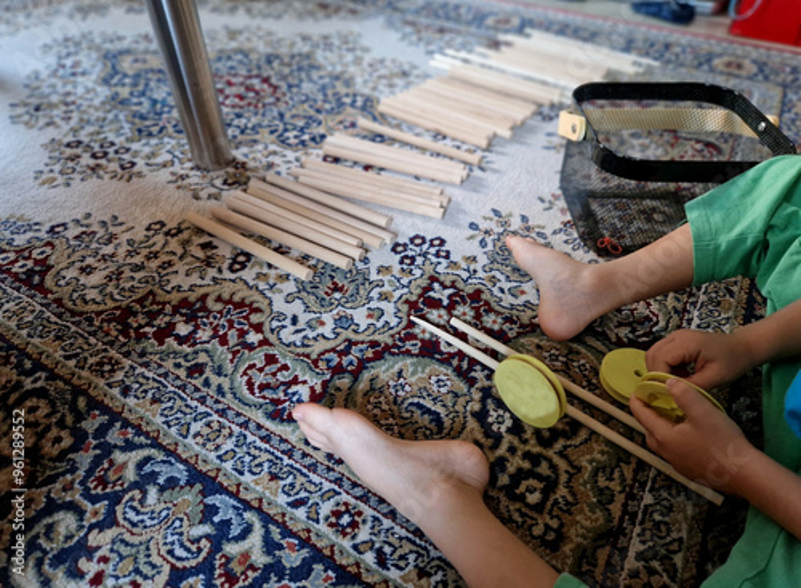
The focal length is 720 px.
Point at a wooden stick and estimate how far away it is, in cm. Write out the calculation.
Pixel: (587, 420)
Opposite edges: (410, 318), (721, 500)
Span in the image = sqrt((721 - 410)**2 + (500 - 318)**2) = 360 px
Physical span ~ 27.3 cm
Distance from the camera = focal length * physical span / span in the image = 720 * 27.3 / 360 = 54.6 cm
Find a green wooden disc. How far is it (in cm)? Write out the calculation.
Pixel: (689, 383)
Opposite edges: (644, 375), (724, 409)
Span in the image = sqrt((724 - 644)**2 + (409 - 375)**2) = 87 px
Physical span ~ 6.4 cm
Distance from the camera = focal length * physical span / span in the image = 720 * 6.4 / 87 = 53.0 cm
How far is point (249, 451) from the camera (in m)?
0.557
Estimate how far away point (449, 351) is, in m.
0.635
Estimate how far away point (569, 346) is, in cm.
63.8
